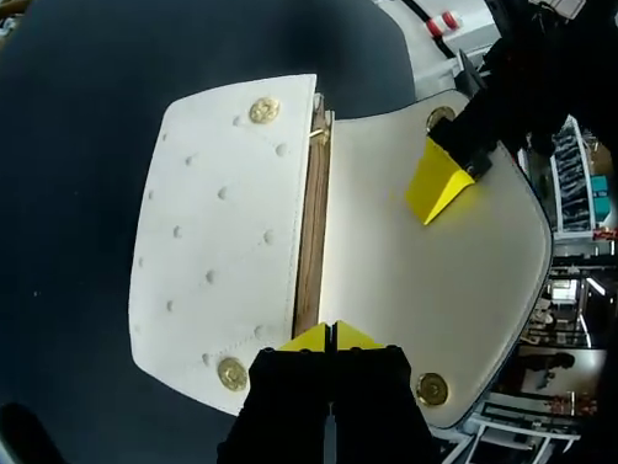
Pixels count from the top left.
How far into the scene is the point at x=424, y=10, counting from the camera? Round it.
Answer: 86 inches.
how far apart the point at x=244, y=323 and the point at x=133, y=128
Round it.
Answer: 8 inches.
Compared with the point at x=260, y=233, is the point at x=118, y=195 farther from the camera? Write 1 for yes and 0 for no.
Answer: 1
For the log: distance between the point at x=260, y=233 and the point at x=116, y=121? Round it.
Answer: 7 inches.
